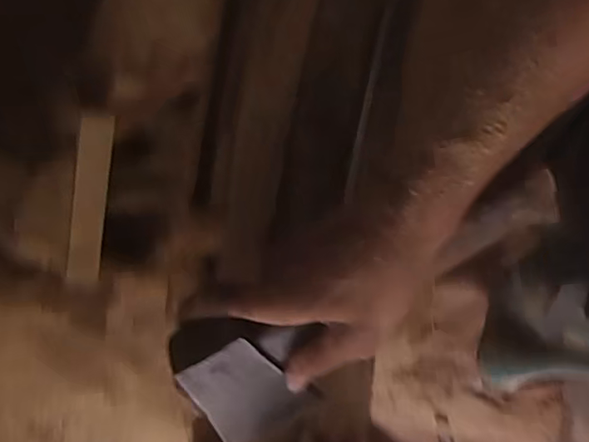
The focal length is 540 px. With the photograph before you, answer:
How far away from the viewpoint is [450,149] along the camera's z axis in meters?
0.271

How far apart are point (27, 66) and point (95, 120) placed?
1.599ft

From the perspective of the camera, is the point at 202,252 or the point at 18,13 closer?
the point at 202,252

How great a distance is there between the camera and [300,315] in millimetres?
302

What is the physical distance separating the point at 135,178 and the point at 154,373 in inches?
15.92

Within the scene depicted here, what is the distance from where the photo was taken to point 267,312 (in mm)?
307

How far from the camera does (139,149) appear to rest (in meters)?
1.133

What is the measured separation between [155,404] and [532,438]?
0.776 metres

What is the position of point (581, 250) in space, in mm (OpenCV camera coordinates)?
(229, 24, 429)

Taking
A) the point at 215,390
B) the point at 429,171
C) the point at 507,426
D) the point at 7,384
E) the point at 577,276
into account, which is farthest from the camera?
the point at 507,426

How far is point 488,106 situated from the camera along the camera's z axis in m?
0.265

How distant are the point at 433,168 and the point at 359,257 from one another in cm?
6.0

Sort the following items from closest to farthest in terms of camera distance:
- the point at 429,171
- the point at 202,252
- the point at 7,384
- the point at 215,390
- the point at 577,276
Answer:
the point at 429,171
the point at 215,390
the point at 577,276
the point at 202,252
the point at 7,384

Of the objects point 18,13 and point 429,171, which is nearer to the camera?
point 429,171

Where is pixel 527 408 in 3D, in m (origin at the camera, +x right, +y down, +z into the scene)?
(0.490, 0.395, 1.132)

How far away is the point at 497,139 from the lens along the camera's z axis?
26.8 centimetres

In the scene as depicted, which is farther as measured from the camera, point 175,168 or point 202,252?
point 175,168

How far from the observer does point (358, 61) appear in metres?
0.423

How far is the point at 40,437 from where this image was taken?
0.989m

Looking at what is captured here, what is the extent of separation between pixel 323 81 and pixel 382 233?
18.5 centimetres

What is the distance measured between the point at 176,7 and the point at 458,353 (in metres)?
0.930

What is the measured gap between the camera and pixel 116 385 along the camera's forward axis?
0.998 m

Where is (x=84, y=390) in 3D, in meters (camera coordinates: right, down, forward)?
(-0.387, 0.313, 0.988)
